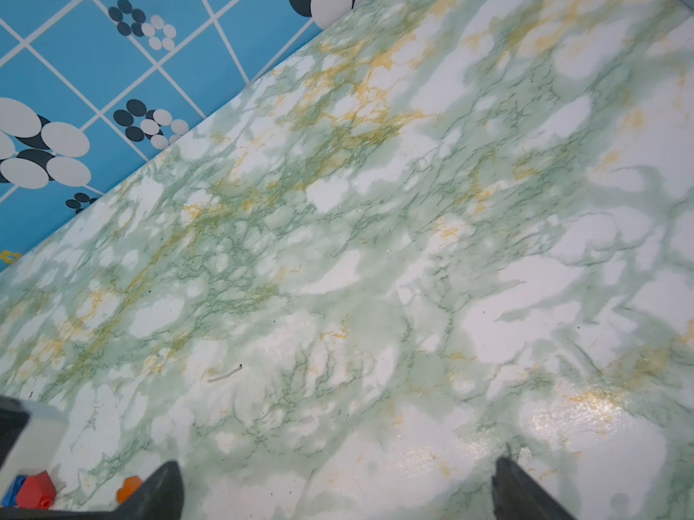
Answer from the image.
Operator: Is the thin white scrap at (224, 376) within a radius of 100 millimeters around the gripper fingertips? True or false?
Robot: false
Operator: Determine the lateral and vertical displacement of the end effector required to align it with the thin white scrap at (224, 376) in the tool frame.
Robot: 105 millimeters left, then 134 millimeters down
